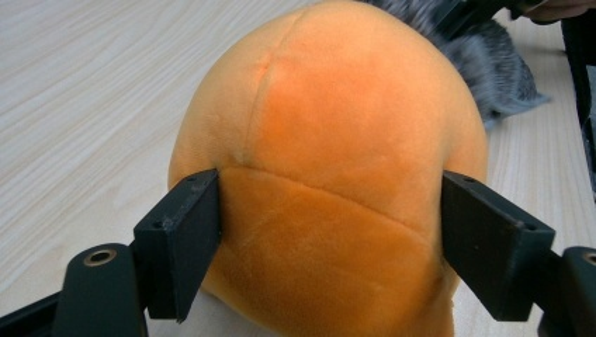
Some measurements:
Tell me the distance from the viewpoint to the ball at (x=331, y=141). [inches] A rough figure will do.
Close to 3in.

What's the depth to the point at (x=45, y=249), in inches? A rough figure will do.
It's roughly 6in from the lens.

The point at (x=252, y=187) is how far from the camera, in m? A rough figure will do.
Roughly 0.08m.

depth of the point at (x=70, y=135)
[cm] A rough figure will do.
19cm, roughly.

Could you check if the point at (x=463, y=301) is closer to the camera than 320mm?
Yes.

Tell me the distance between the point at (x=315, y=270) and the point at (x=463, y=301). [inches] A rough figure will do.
Roughly 4in.

